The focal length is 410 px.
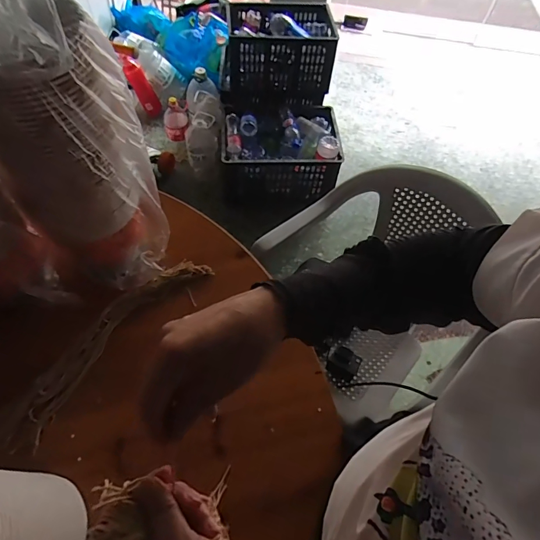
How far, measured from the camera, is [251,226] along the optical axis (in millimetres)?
1855

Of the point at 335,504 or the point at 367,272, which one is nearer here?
the point at 367,272

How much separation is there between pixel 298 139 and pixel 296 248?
17.90 inches

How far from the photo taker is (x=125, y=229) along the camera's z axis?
69.3 centimetres

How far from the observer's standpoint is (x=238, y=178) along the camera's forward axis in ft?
5.92

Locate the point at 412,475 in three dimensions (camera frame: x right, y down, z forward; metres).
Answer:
(0.112, 0.161, 0.329)

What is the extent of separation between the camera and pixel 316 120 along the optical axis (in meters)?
1.67

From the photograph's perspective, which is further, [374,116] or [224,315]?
[374,116]

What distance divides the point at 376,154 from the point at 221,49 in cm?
94.2

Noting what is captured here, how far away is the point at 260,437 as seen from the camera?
660mm

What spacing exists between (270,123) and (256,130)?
0.10 metres

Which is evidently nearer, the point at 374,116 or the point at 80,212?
the point at 80,212

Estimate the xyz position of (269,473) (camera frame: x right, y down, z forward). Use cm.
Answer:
(-0.1, 30.8, 63.8)

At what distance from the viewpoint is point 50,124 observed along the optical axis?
46.5 centimetres

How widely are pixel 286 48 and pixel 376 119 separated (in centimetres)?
79.1

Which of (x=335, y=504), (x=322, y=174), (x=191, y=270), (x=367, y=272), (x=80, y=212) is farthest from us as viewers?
(x=322, y=174)

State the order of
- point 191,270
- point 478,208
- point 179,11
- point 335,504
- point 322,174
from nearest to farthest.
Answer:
point 335,504 → point 191,270 → point 478,208 → point 322,174 → point 179,11

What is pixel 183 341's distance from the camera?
0.27 metres

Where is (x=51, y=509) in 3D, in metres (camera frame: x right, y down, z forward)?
(-0.295, 0.322, 0.575)

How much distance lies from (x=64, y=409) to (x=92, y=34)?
542 millimetres

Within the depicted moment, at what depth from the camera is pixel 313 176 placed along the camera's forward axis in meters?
1.68

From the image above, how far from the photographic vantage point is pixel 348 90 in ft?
7.41

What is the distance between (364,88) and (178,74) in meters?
1.04
